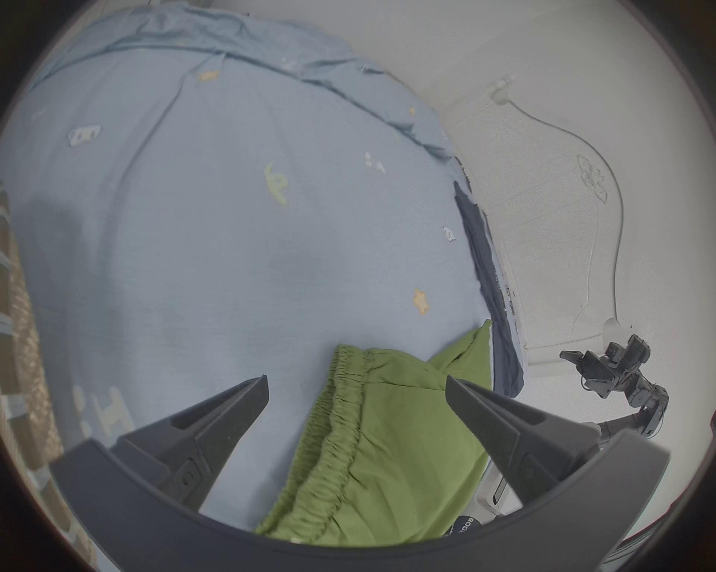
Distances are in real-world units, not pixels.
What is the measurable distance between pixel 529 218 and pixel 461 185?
0.34 m

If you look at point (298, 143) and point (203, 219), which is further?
point (298, 143)

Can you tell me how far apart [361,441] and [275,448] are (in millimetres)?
63

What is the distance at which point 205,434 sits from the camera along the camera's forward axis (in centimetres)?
4.1

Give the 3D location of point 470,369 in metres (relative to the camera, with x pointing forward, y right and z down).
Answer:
(0.293, 0.197, 0.145)

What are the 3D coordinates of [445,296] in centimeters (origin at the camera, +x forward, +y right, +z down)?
(31.5, 15.0, 1.6)

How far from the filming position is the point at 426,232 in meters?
0.34

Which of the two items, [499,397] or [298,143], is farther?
[298,143]

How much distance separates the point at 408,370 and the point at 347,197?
207 millimetres

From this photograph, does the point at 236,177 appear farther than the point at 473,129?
No

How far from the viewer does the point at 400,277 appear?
0.25 metres

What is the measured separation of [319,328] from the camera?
0.16 metres

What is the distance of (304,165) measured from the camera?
199mm

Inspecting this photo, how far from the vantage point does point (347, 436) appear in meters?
0.11

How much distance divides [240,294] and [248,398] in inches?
3.23

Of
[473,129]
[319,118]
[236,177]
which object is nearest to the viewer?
[236,177]

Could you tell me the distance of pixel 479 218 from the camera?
640 mm

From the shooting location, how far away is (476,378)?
308 mm

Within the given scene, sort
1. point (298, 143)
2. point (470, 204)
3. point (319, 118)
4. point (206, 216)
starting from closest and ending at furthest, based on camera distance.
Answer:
point (206, 216) → point (298, 143) → point (319, 118) → point (470, 204)

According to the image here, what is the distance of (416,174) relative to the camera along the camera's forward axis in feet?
1.33

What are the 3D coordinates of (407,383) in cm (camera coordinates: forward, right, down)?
(16.3, 4.5, 8.9)

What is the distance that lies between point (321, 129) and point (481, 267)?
526 mm

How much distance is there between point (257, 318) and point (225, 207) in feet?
0.32
